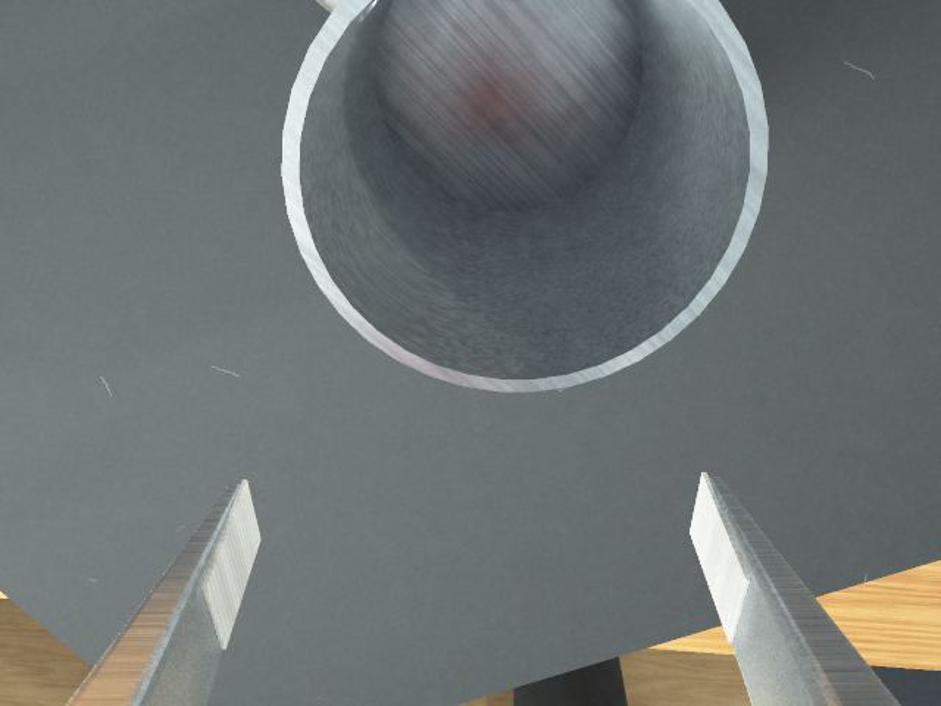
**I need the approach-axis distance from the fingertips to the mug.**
11.6 centimetres along the approach axis.

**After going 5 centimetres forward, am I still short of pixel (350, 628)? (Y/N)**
Y

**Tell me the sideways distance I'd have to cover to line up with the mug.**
Should be 1.7 centimetres right.

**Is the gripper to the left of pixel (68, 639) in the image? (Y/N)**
N

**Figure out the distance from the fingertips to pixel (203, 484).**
Around 19.3 centimetres to pixel (203, 484).

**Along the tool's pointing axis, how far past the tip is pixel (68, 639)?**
It's 12.1 centimetres.

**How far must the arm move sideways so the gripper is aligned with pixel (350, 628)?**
Just about 5.7 centimetres left.

